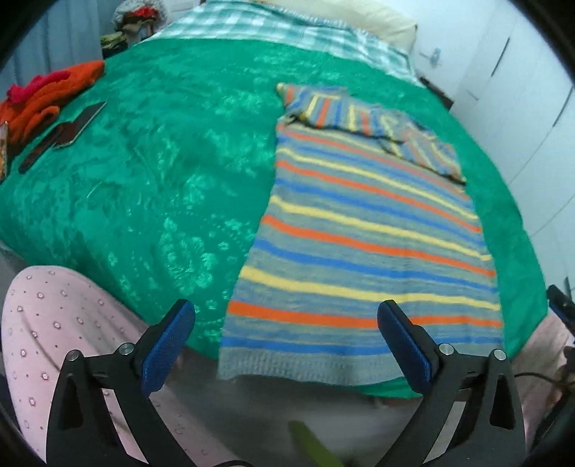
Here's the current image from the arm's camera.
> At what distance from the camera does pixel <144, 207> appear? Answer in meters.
0.181
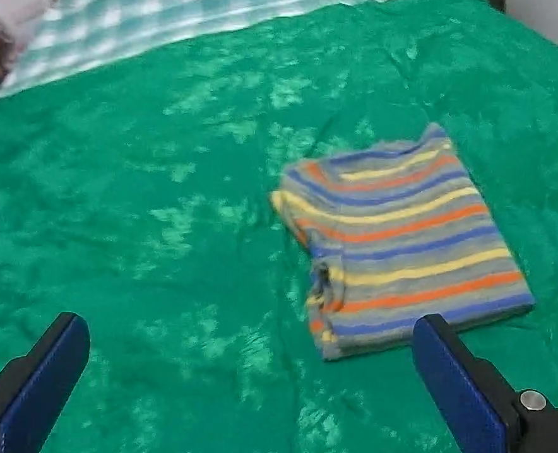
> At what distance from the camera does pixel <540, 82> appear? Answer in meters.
0.505
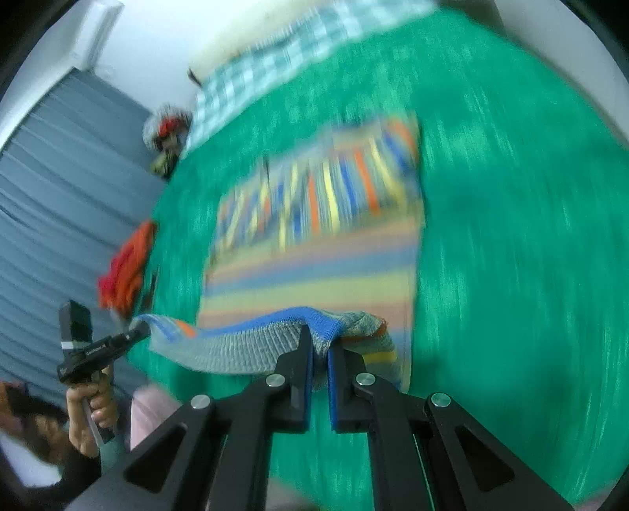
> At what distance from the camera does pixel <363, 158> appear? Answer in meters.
0.289
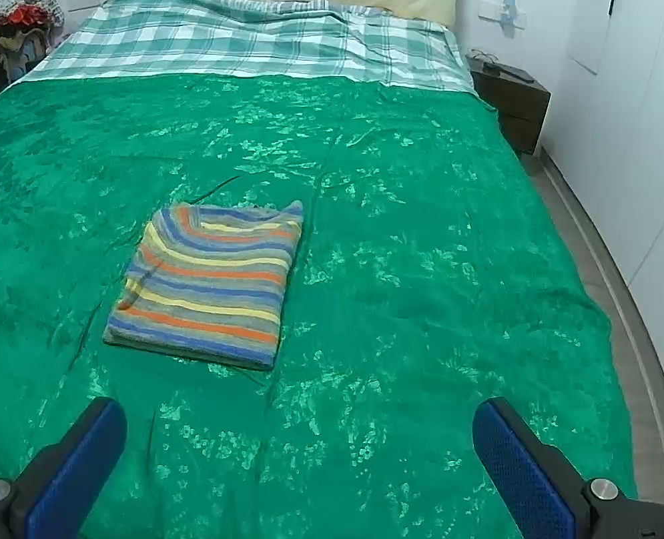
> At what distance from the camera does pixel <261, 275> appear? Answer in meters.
0.491
